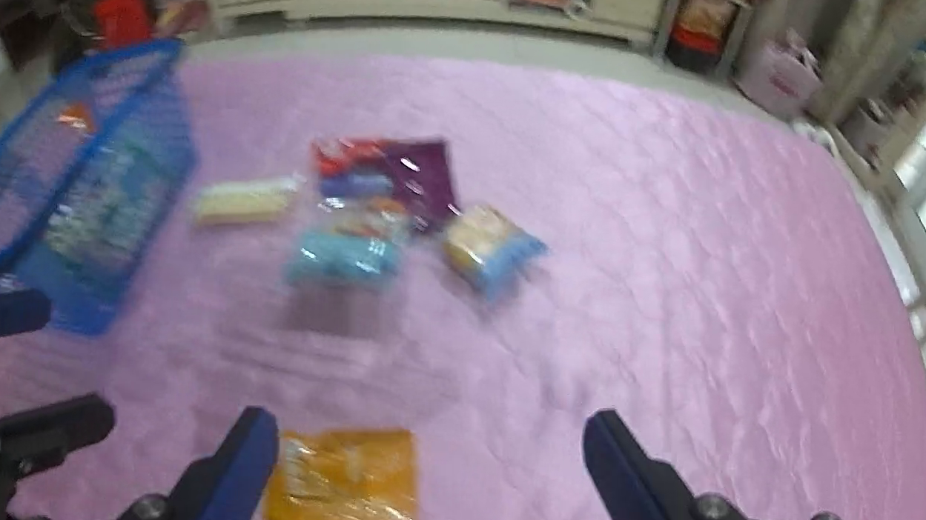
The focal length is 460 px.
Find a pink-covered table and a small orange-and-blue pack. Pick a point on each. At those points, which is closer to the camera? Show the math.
Pink-covered table: pixel (651, 249), depth ≈ 33.2 cm
Small orange-and-blue pack: pixel (491, 245), depth ≈ 30.1 cm
Comparison: 30.1 < 33.2
Closer: small orange-and-blue pack
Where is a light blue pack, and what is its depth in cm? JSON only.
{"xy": [347, 252], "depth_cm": 28.5}
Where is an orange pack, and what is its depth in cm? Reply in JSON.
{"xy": [347, 478], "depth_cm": 23.7}
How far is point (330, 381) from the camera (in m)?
0.27
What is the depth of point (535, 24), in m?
1.40
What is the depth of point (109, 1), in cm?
121.8
